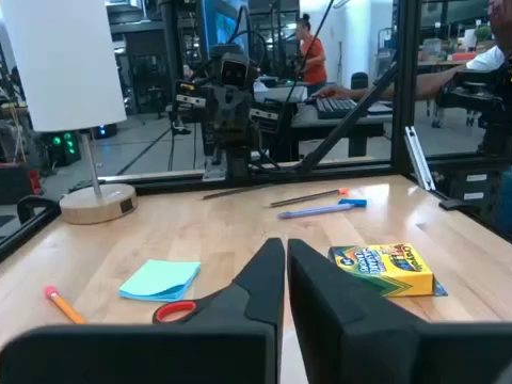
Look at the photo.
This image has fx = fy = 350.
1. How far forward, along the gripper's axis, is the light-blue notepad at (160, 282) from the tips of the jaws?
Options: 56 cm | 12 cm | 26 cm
26 cm
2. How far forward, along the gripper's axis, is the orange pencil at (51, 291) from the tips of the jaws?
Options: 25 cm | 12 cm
25 cm
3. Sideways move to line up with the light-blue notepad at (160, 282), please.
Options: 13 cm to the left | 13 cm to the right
13 cm to the left
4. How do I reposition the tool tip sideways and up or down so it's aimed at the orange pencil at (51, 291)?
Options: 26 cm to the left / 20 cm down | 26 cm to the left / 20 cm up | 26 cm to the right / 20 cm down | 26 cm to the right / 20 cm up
26 cm to the left / 20 cm down
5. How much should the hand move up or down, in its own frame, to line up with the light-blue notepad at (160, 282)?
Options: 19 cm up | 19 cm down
19 cm down
